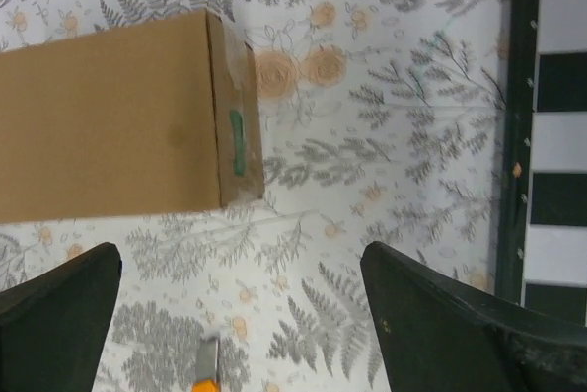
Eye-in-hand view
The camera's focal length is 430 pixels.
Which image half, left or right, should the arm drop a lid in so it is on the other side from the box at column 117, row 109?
Right
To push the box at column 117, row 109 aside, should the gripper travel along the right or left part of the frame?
Left
